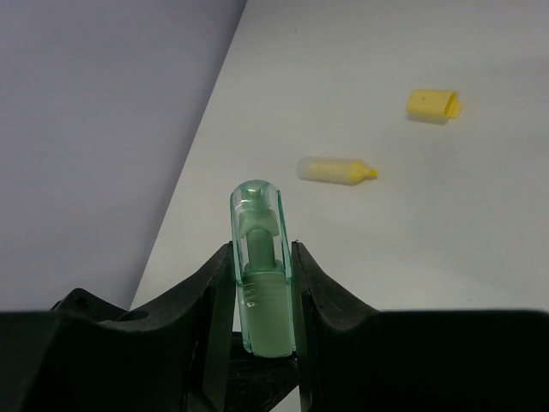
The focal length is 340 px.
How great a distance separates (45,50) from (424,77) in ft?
1.664

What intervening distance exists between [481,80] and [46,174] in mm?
579

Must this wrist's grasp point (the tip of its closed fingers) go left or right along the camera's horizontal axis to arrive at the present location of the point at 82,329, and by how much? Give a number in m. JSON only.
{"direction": "left", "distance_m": 0.017}

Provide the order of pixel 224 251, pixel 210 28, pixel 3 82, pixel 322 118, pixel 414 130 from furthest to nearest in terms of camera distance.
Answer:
pixel 210 28
pixel 3 82
pixel 322 118
pixel 414 130
pixel 224 251

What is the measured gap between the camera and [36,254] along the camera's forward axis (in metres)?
0.533

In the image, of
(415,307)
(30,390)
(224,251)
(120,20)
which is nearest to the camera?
(30,390)

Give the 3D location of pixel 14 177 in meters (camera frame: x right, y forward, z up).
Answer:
(-0.384, 0.492, 0.046)

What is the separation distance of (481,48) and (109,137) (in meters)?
0.528

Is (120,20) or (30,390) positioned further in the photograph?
(120,20)

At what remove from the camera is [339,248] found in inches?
13.26

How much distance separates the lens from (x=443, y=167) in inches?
11.25

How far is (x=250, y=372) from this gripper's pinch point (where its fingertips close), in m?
0.056

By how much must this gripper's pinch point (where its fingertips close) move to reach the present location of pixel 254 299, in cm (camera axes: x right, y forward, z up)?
(-0.5, 0.4, -2.2)

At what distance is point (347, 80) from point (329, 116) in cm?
4.6

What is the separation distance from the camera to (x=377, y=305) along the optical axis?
293mm

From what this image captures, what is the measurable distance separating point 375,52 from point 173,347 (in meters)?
0.395

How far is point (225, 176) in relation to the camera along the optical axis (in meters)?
0.518

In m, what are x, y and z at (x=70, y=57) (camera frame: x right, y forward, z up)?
(-0.306, 0.499, 0.224)

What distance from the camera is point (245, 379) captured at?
0.508ft

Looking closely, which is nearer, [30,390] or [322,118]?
[30,390]

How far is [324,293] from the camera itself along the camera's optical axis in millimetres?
90

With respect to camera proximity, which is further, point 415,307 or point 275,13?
point 275,13

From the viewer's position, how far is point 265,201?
135mm

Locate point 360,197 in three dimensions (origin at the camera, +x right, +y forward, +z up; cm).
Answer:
(8.4, 33.6, 1.1)

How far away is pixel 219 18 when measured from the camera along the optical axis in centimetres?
62.4

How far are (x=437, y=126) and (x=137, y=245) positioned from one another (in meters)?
0.541

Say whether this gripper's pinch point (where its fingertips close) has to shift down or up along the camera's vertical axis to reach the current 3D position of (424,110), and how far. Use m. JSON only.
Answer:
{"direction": "up", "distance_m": 0.106}
